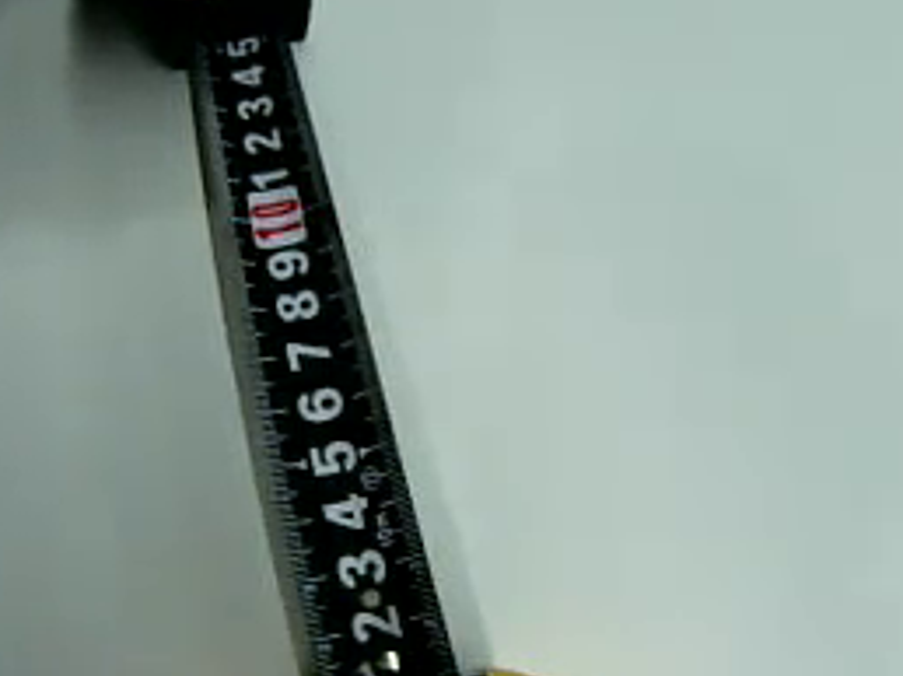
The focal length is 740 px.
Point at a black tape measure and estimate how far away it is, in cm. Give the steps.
Location: (337, 495)
Opposite edges: (251, 412), (376, 378)
Span in the image = √((376 - 251)² + (412 - 378)²) = 130 px
Physical span ≈ 2.2 cm
Distance = focal length · physical span / span in the image = 740 · 2.2 / 130 = 12.5 cm
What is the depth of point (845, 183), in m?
0.168
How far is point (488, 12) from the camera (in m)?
0.184
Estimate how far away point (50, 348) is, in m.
0.150
